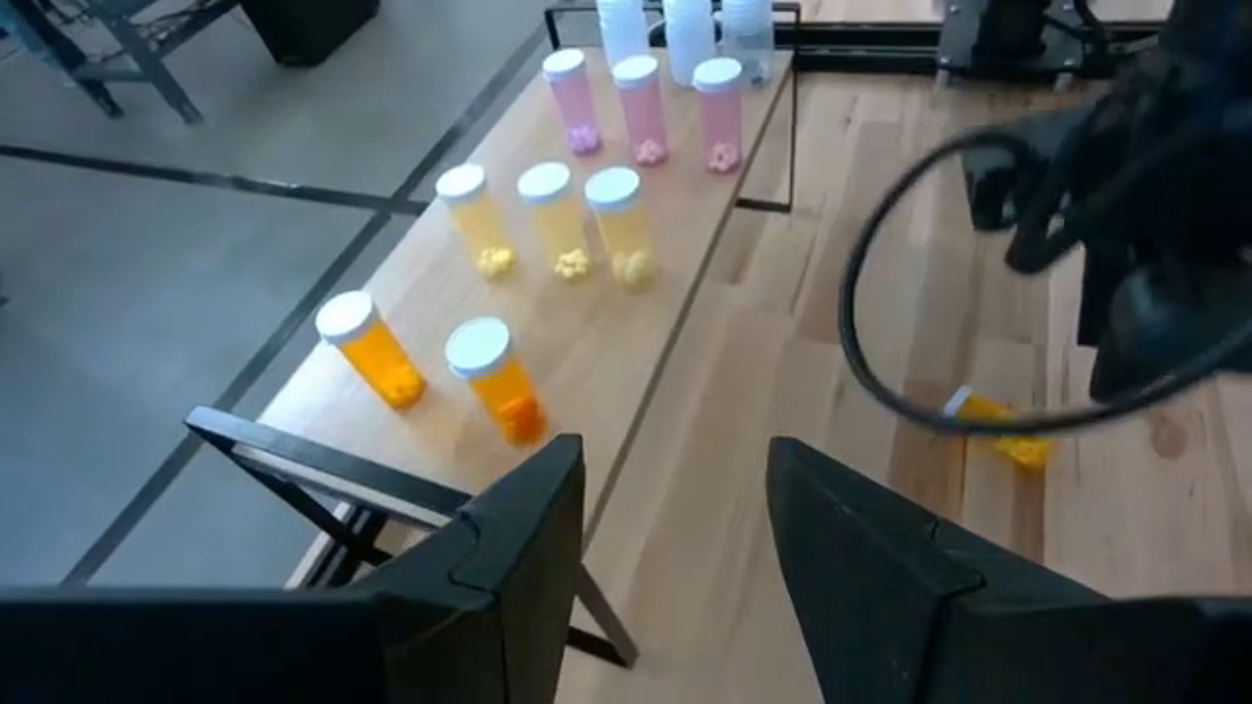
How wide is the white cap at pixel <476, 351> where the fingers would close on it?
0.026 m
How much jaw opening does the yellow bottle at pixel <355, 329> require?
0.021 m
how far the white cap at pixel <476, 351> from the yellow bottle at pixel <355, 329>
0.063 m
